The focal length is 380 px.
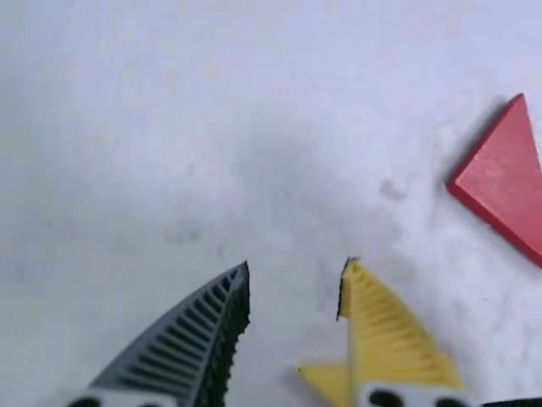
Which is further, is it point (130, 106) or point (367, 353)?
point (130, 106)

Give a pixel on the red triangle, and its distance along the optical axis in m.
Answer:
(509, 182), 0.170 m

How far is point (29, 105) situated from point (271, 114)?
4.09 inches

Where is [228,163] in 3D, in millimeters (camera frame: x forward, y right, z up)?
(166, -15, 15)

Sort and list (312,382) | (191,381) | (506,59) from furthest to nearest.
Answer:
(506,59), (312,382), (191,381)

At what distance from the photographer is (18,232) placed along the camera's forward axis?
156 mm

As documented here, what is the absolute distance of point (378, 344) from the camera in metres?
0.093

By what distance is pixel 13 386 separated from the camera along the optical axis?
0.147m

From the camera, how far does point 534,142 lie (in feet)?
0.577

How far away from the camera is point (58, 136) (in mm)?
163

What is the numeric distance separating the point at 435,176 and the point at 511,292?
6.0cm

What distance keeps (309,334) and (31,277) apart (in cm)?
11.4

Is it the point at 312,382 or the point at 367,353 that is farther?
the point at 312,382

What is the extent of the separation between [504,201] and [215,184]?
0.413 ft

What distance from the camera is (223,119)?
0.169 metres

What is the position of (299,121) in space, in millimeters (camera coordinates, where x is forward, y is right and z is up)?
(171, 17, 34)

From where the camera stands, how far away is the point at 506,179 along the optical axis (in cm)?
17.0

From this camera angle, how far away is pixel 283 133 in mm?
169
